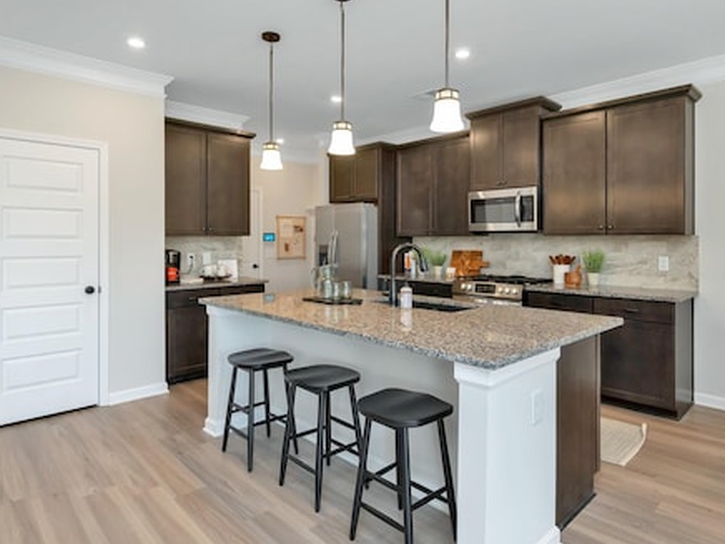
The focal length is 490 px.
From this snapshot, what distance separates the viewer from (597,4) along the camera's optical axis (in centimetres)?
270

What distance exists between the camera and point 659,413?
355 centimetres

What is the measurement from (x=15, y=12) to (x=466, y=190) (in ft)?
12.7

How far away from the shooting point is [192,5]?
2.85 m

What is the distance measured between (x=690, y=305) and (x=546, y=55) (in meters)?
2.24

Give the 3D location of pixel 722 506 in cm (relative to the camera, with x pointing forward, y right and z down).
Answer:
(236, 176, 114)

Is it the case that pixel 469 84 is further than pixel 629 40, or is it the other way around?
pixel 469 84

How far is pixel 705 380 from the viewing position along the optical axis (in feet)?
12.3

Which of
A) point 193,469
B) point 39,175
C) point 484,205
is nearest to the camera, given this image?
point 193,469

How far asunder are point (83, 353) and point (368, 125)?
3.71 metres

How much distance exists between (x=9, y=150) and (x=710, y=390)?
17.9 ft

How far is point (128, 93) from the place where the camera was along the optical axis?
158 inches

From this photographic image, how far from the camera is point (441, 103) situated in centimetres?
228

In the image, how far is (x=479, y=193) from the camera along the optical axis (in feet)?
15.7

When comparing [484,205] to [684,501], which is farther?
[484,205]

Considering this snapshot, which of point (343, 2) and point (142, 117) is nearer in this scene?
point (343, 2)

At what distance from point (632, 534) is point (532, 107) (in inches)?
135

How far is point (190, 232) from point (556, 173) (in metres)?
3.50

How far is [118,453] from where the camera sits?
124 inches

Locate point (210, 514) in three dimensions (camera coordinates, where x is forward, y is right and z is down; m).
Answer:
(2.44, -0.71, 1.15)

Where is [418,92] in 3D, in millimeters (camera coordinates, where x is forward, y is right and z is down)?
(4424, 519, -1652)

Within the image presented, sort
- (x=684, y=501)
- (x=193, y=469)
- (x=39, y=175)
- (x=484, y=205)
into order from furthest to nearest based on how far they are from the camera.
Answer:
(x=484, y=205), (x=39, y=175), (x=193, y=469), (x=684, y=501)

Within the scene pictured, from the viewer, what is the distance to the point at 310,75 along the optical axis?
4.02 m
